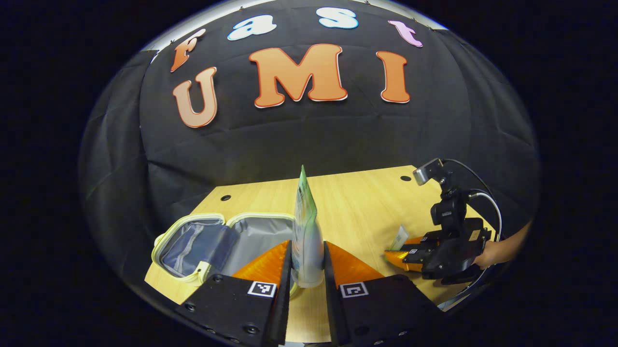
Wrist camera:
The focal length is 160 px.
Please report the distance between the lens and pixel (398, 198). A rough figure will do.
Approximately 513 millimetres.

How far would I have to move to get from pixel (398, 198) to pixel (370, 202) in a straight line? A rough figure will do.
Approximately 116 millimetres.

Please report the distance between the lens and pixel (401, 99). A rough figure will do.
Approximately 519 millimetres.

